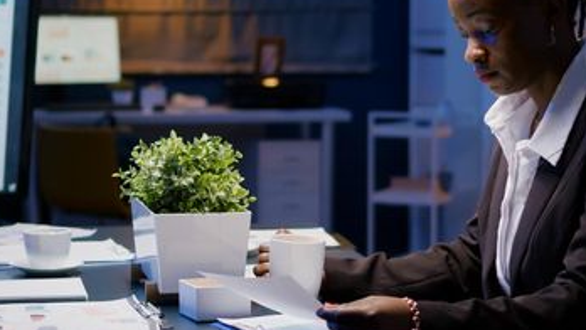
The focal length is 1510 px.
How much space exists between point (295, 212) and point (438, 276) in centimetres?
462

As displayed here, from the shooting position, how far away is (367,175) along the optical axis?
7.42 meters

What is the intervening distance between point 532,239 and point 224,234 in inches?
17.1

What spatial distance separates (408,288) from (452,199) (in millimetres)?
4760

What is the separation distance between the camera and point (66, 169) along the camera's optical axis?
20.3ft

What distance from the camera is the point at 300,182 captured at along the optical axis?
274 inches

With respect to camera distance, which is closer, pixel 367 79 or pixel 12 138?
pixel 12 138

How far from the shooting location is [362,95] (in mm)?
7893

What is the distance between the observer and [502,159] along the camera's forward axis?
2279mm

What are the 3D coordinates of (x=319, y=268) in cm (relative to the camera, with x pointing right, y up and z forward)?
(4, -15, 217)

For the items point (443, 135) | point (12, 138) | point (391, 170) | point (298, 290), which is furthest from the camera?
point (391, 170)

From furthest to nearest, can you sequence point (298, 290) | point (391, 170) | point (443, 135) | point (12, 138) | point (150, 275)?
point (391, 170), point (443, 135), point (12, 138), point (150, 275), point (298, 290)

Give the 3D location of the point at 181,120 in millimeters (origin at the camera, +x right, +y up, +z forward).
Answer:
(-500, 200, 6795)

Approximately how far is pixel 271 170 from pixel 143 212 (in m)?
4.75

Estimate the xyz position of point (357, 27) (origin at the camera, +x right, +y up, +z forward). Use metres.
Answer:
(0.34, 0.71, 7.83)

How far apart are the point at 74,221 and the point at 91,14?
1.09 meters

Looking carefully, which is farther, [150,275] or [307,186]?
[307,186]

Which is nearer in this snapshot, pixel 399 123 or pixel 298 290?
pixel 298 290

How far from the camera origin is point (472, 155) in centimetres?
702

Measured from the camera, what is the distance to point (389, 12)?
785 centimetres

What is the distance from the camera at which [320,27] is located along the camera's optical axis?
7813 mm

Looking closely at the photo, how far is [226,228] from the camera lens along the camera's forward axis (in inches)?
84.5

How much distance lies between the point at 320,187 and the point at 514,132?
4.78 metres
